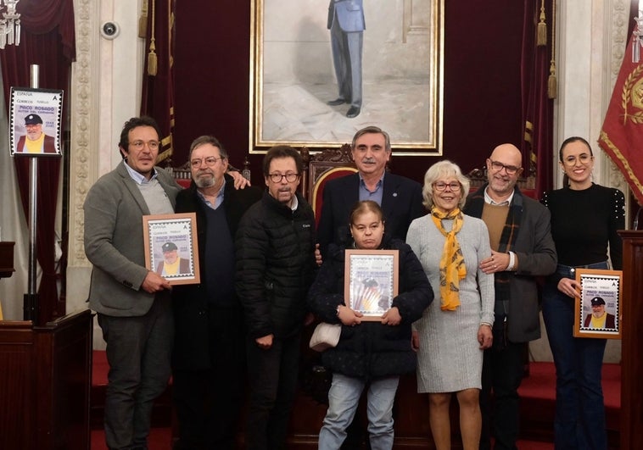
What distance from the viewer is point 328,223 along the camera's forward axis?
407 centimetres

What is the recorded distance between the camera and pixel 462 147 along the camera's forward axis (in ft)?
22.5

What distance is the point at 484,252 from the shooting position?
3.72 m

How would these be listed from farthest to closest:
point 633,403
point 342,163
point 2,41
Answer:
point 342,163 → point 2,41 → point 633,403

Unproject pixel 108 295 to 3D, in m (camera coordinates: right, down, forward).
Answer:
(-0.96, 0.32, 3.64)

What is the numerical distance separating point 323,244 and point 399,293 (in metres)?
0.57

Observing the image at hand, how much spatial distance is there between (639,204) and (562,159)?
218cm

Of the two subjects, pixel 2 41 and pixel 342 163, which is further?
pixel 342 163

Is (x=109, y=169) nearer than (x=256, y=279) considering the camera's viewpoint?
No

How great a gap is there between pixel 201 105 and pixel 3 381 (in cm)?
399

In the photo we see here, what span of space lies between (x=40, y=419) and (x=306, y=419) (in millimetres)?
1446

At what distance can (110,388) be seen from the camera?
3.65m

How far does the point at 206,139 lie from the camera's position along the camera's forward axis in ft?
12.6

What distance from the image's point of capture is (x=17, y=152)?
13.6 ft

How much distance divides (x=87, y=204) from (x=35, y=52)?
3181 mm

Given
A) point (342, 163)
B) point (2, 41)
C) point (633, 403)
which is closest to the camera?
point (633, 403)

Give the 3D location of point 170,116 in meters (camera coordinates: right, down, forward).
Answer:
(-1.22, -0.88, 6.52)

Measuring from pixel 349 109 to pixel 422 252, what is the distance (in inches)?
131

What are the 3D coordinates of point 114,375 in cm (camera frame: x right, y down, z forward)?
(-93, 68, 364)

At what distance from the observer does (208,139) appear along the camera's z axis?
383cm

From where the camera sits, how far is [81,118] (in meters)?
6.44

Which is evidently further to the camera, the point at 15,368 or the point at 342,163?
the point at 342,163

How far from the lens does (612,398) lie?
15.8ft
